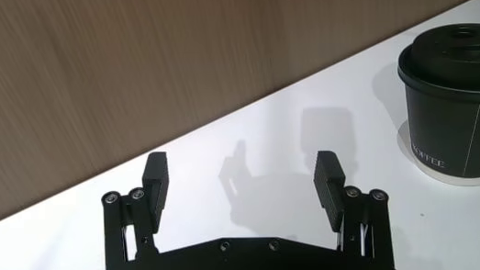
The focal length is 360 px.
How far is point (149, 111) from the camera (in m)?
0.39
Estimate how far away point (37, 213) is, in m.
0.36
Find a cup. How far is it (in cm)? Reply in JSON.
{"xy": [463, 102], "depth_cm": 23.1}
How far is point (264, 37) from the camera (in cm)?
42.3
